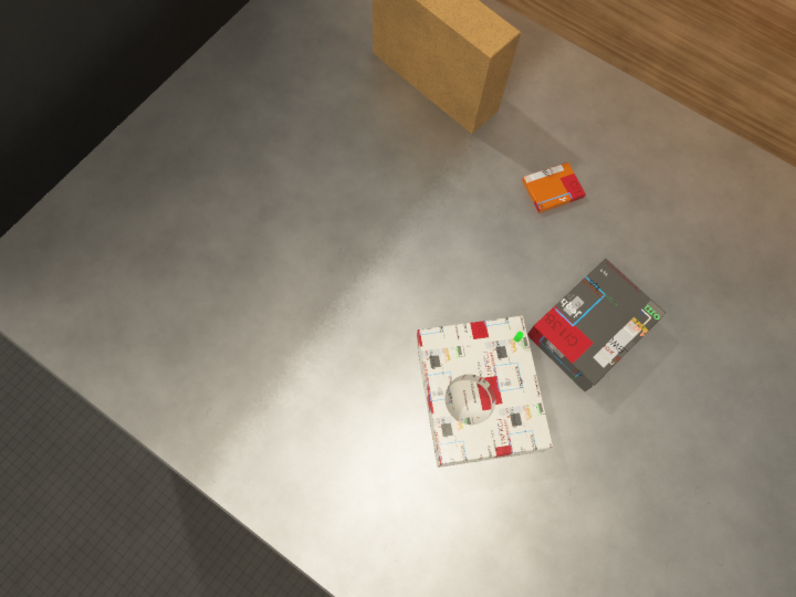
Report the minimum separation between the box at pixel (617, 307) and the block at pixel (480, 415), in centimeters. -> 0.7 centimeters
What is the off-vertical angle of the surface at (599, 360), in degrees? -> 90 deg
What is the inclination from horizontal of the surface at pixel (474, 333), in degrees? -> 0 deg
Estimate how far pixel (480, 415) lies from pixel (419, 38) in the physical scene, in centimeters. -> 36.7 centimeters
